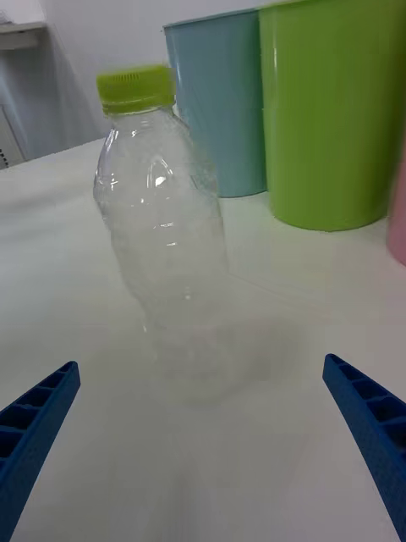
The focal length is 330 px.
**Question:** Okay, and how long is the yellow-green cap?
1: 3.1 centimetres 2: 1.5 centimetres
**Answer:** 1

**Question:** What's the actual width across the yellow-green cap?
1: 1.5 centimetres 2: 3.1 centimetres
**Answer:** 1

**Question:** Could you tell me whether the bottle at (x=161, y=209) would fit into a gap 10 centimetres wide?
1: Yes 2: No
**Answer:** 1

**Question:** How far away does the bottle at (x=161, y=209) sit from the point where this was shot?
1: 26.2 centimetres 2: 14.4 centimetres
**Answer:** 2

